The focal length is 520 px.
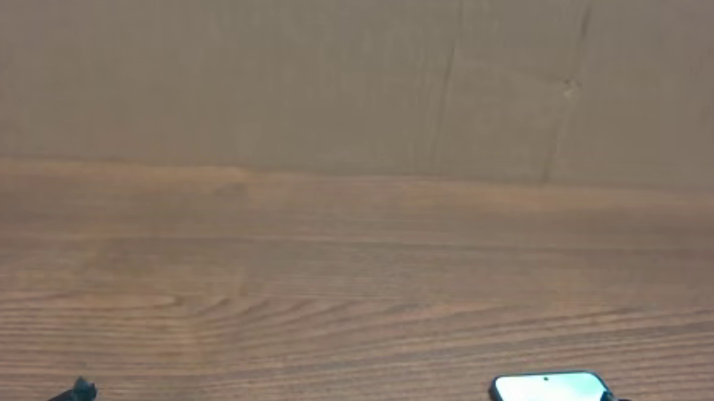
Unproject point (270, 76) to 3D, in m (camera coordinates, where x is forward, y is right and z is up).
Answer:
(0.586, -0.096, 0.136)

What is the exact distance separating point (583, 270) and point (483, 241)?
9.4 cm

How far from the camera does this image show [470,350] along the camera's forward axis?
365 mm

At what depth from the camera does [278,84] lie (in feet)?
1.934

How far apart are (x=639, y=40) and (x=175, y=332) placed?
1.893 ft

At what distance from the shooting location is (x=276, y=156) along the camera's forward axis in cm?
62.4

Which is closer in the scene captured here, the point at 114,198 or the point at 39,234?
the point at 39,234

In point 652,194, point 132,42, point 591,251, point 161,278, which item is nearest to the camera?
point 161,278

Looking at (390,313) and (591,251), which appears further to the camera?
(591,251)

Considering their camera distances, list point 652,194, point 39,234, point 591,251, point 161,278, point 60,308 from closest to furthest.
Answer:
point 60,308, point 161,278, point 39,234, point 591,251, point 652,194

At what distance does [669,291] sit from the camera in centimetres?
45.6

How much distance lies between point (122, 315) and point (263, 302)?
0.329 ft

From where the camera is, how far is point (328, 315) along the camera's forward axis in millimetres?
388

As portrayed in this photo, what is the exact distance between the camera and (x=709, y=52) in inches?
24.13

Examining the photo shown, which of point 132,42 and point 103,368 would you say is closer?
point 103,368

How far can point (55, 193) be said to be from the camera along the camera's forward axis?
52.4 centimetres

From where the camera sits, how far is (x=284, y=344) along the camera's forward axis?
0.354 metres

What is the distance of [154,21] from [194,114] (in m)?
0.103

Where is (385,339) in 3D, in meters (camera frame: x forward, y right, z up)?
(0.369, 0.021, -0.100)

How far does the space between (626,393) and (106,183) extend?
1.690 ft

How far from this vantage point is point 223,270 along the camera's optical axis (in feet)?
1.407

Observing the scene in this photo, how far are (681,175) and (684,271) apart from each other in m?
0.239

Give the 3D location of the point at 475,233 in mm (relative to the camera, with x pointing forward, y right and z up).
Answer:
(522, 118, -33)
